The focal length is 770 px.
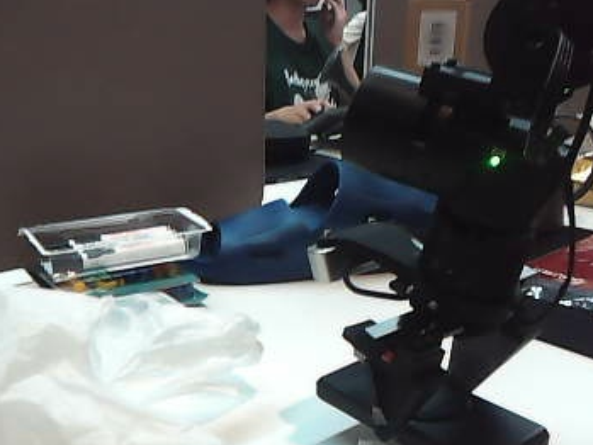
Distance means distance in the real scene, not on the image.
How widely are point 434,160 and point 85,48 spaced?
0.511 m

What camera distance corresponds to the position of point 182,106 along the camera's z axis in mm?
918

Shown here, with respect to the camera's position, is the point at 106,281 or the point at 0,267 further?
the point at 0,267

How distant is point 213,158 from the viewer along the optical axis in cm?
96.8

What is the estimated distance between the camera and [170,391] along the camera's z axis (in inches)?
20.99

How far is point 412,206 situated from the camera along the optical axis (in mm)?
881

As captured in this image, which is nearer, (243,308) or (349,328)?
(349,328)

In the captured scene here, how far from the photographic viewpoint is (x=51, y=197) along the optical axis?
0.829m

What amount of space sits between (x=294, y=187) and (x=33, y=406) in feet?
3.340

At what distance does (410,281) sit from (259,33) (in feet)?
1.890

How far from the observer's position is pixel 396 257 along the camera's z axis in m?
0.487

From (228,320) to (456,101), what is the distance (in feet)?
0.742

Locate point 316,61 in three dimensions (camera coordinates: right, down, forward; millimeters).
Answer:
(57, -464, 2272)

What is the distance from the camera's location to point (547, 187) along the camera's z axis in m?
0.417

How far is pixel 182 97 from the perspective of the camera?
3.004 ft

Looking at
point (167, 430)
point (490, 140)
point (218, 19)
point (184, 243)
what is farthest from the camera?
point (218, 19)

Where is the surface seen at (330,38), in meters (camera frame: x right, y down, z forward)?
(0.099, -0.550, 2.355)
